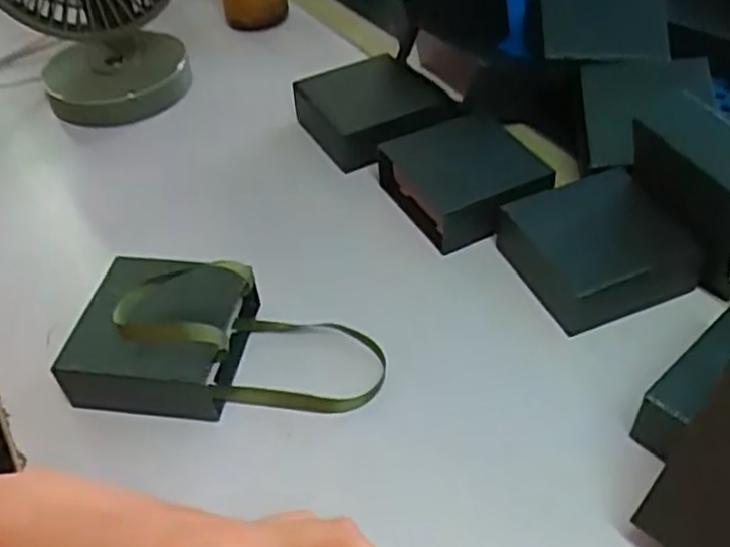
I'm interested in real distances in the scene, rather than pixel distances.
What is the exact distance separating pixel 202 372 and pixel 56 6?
384 mm

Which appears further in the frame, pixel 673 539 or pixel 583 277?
pixel 583 277

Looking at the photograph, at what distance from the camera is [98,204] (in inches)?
26.24

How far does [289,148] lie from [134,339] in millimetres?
241

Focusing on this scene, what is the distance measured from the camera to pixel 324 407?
1.360ft

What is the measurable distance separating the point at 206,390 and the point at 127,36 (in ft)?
1.152

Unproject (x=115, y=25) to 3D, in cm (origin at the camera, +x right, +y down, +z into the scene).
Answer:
(-20.4, -20.3, 61.4)

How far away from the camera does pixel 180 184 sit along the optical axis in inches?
25.93

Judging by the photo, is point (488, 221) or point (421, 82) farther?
point (421, 82)

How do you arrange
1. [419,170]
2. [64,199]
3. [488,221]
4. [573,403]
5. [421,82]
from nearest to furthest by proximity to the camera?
1. [573,403]
2. [488,221]
3. [419,170]
4. [421,82]
5. [64,199]

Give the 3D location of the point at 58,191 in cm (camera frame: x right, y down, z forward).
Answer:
(-26.7, -7.2, 65.5)

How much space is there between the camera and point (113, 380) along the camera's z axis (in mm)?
401

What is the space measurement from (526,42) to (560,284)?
1.076ft

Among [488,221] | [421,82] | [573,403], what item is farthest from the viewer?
[421,82]

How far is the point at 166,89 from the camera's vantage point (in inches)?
25.42

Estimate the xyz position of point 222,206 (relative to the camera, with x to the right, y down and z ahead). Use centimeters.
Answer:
(-12.5, -5.9, 66.0)

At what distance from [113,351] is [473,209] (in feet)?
0.768

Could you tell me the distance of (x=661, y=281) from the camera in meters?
0.451

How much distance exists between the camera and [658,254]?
1.446ft

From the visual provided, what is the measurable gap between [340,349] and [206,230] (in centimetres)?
26.7

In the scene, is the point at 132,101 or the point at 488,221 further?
the point at 132,101

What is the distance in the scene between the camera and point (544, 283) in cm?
45.6

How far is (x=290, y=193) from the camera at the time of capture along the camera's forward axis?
61.6 centimetres
